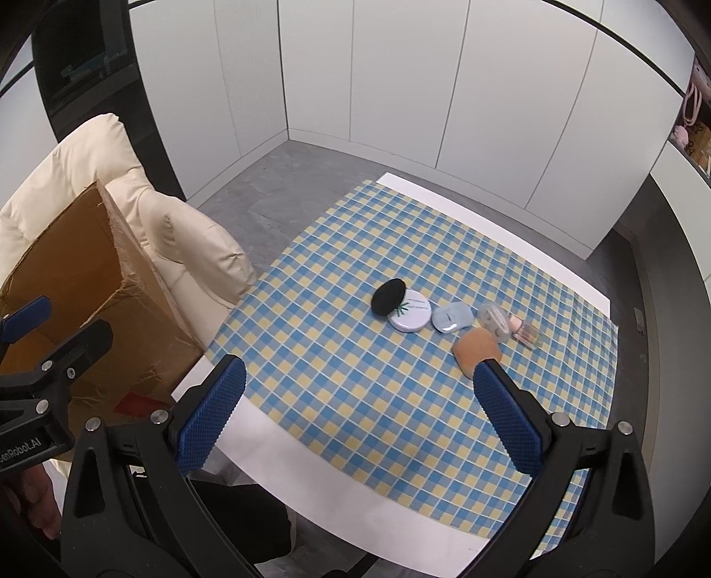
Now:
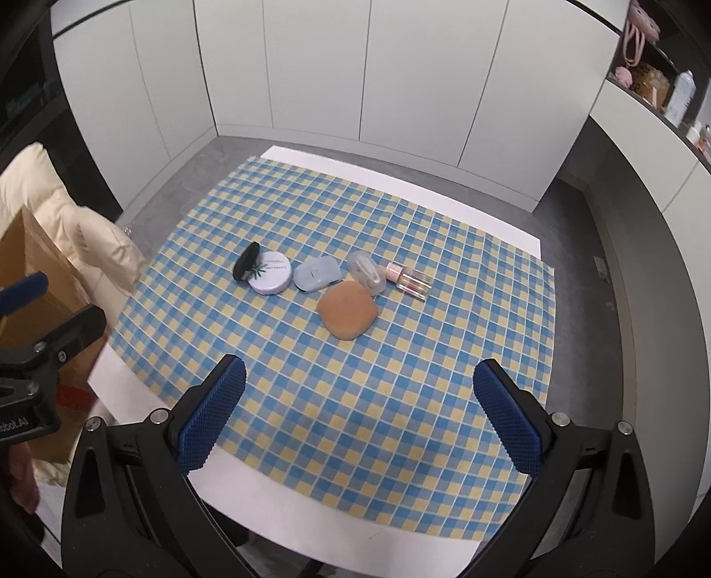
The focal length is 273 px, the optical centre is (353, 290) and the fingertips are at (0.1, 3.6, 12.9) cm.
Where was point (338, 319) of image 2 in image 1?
[473, 362]
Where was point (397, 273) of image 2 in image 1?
[518, 325]
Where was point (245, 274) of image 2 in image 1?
[392, 312]
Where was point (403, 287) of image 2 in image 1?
[518, 336]
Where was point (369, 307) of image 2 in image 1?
[496, 353]
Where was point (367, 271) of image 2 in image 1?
[499, 321]
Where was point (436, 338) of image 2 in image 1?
[538, 382]
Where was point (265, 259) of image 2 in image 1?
[407, 297]
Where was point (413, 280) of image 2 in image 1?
[524, 332]
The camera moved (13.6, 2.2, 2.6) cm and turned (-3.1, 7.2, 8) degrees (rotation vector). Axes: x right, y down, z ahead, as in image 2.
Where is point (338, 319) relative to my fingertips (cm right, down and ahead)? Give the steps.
In image 1: (473, 362)
Lens distortion: too large to triangulate
Depth by eye ~ 30.3 cm
Right of the camera = (x - centre x) * depth / focal length = (338 - 353) * 30.3 / 273 = -1.7 cm
Down from the camera = (y - centre y) * depth / focal length = (319 - 290) * 30.3 / 273 = 3.2 cm
Offset = (right, down, depth) - fingertips = (-1.7, 3.2, 30.3) - (0.1, 3.6, 12.9) = (-1.8, -0.4, 17.4) cm
Between the fingers? no
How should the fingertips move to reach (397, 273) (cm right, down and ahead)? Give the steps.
In image 1: (518, 325)
Lens distortion: too large to triangulate
Depth by eye ~ 33.2 cm
Right of the camera = (x - centre x) * depth / focal length = (397 - 353) * 33.2 / 273 = 5.4 cm
Down from the camera = (y - centre y) * depth / focal length = (273 - 290) * 33.2 / 273 = -2.1 cm
Offset = (right, down, depth) - fingertips = (5.4, -2.1, 33.2) - (0.1, 3.6, 12.9) = (5.3, -5.7, 20.3) cm
Between the fingers? no
